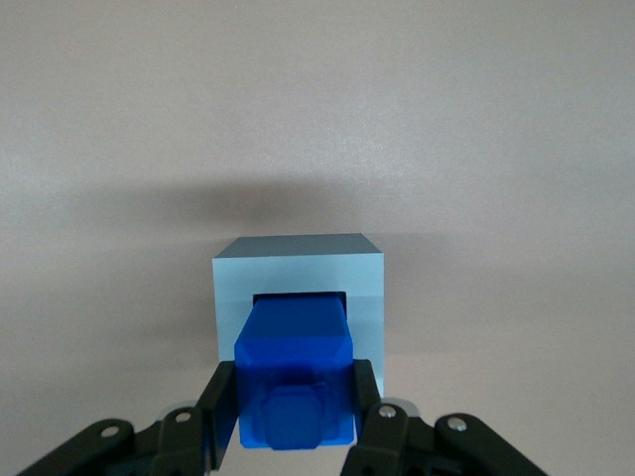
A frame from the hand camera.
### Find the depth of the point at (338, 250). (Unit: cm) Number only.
21.2

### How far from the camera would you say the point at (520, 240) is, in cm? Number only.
28.5

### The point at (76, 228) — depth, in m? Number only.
0.270

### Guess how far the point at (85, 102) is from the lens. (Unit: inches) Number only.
10.1

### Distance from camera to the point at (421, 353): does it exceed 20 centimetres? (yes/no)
Yes.

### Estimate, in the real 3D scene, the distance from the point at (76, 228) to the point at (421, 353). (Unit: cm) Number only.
27.0

